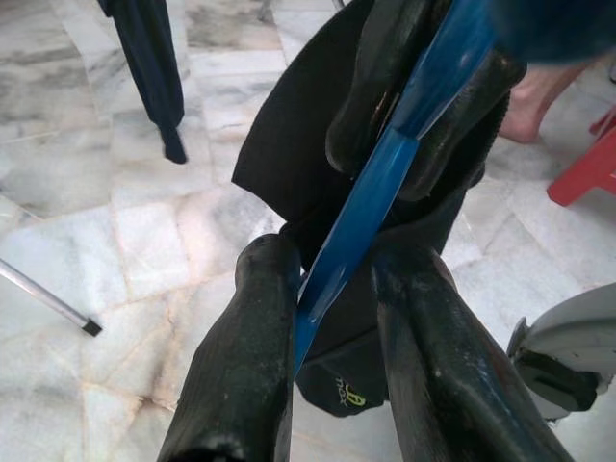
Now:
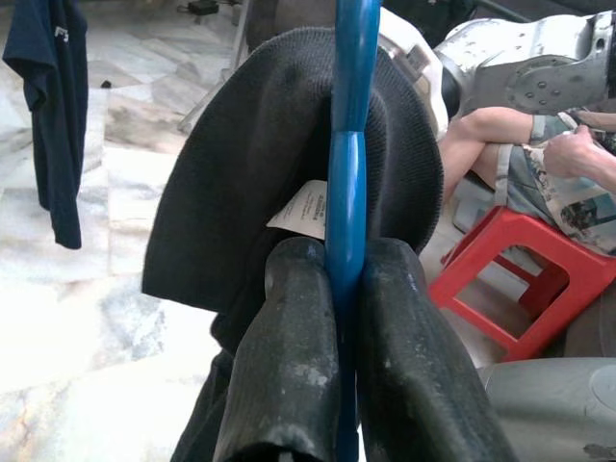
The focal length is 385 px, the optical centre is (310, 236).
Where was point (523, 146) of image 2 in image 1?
out of view
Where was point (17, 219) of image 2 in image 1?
[128, 142]
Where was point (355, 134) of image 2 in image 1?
moved
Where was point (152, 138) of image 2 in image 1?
[233, 35]
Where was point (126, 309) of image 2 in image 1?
[236, 217]
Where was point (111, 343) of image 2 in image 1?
[227, 250]
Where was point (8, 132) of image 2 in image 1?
[104, 56]
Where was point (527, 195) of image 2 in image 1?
out of view
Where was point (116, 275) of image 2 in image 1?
[222, 185]
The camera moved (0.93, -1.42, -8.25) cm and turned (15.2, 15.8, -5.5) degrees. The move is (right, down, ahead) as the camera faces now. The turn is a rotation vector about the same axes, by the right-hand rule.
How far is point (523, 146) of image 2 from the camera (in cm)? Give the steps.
Match in image 1: out of view, so can't triangulate
Estimated depth ≈ 90.7 cm
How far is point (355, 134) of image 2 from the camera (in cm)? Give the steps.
Match in image 1: it moved, so can't triangulate
Estimated depth ≈ 8.5 cm
